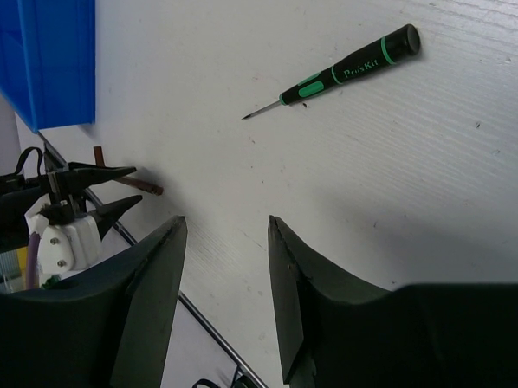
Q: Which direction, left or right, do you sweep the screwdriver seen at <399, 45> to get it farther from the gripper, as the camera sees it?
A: right
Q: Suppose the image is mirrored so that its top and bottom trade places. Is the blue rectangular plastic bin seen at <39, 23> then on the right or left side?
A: left
